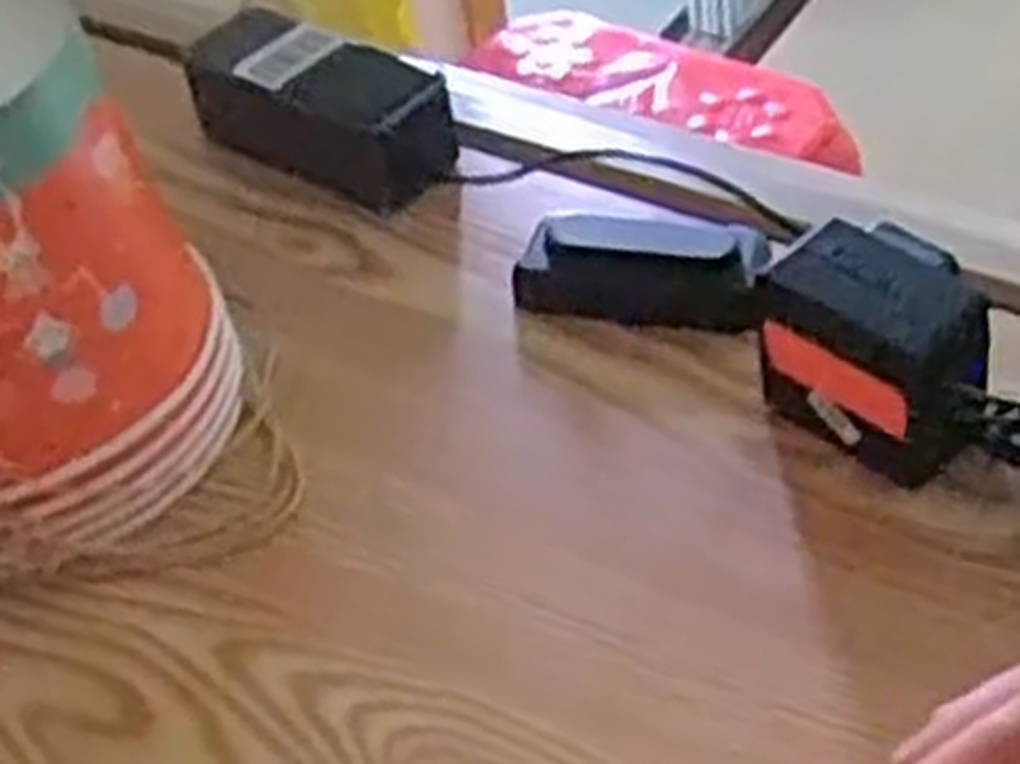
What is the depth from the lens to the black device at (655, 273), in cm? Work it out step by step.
Opposite edges: (515, 263), (756, 283)
Real span parallel to the image plane ≈ 10.0 cm
Apparent span = √((756 − 515)² + (283 − 263)²) = 242 px
Focal length ≈ 1610 px
Distance from the camera = focal length × real span / apparent span = 1610 × 10.0 / 242 = 66.5 cm
